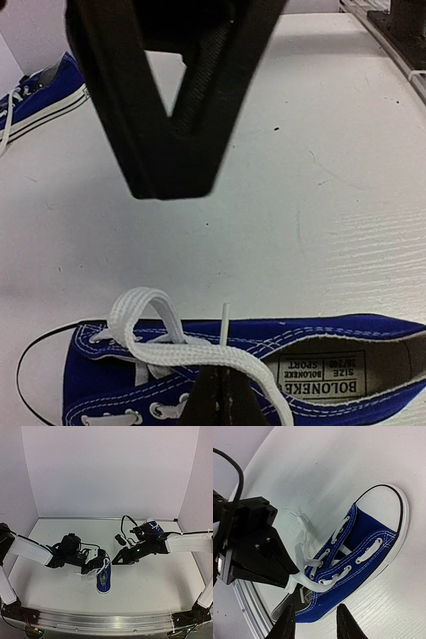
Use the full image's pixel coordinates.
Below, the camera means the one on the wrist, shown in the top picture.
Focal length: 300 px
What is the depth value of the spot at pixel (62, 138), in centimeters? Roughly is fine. The camera is 36 centimeters from the spot at pixel (62, 138).
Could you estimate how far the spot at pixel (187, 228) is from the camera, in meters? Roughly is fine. I'd say 0.24 meters.
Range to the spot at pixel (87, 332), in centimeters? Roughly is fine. I'd say 17 centimeters.
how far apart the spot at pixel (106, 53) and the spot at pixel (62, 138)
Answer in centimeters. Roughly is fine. Approximately 36 centimeters.
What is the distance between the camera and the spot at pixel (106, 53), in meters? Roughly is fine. Approximately 0.06 meters.
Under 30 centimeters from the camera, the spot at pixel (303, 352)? yes
